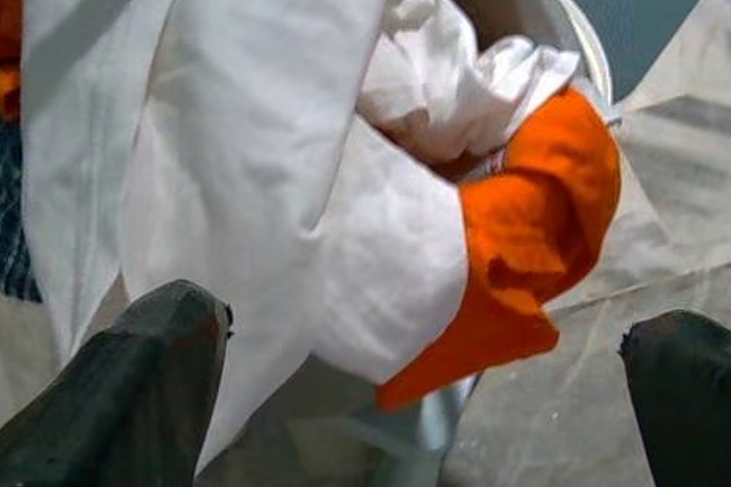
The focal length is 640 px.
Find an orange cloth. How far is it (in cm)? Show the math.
Pixel: (536, 217)
Edges: (467, 374), (579, 96)
Size in the image = sqrt((579 - 467)**2 + (374 - 96)**2) = 300 px
True size ~ 15.2 cm
Depth = focal length * true size / size in the image = 640 * 15.2 / 300 = 32.4 cm
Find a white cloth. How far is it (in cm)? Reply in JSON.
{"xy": [222, 167], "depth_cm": 25.8}
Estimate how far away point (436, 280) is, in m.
0.270
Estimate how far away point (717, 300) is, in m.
1.005
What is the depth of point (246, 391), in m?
0.262
